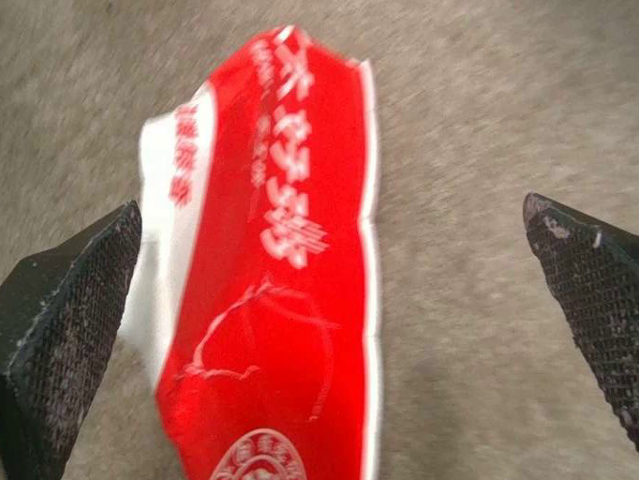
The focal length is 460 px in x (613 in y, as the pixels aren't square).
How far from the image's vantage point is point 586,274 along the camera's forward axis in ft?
0.335

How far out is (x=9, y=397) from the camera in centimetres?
7.0

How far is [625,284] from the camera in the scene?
91 millimetres

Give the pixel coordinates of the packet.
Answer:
(279, 277)

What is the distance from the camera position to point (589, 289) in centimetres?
10.1

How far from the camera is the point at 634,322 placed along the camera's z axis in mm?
90
